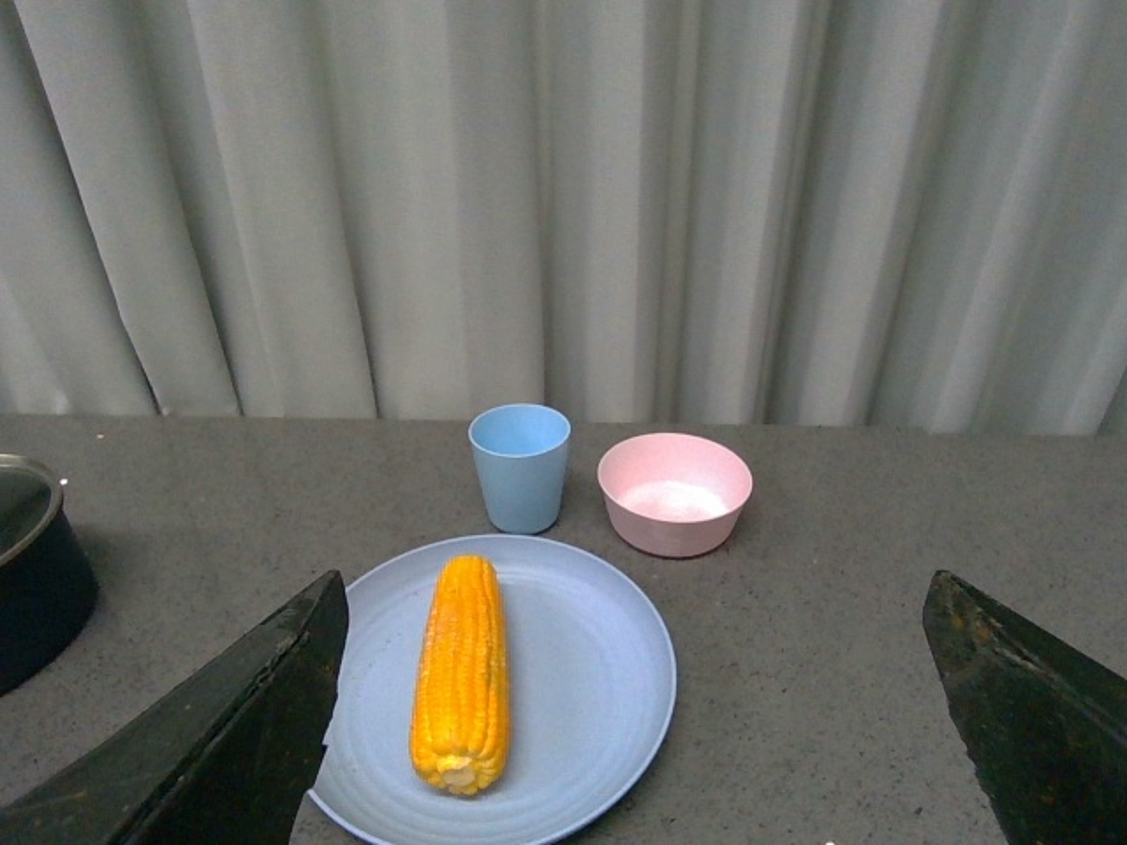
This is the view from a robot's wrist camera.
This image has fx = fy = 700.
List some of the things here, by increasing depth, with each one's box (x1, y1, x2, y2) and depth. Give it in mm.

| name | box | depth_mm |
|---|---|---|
| yellow corn cob | [409, 555, 511, 796] | 345 |
| light blue plate | [310, 535, 676, 845] | 424 |
| black pot | [0, 454, 97, 694] | 436 |
| blue cup | [468, 403, 571, 533] | 570 |
| pink bowl | [597, 433, 754, 558] | 588 |
| gray curtain | [0, 0, 1127, 435] | 608 |

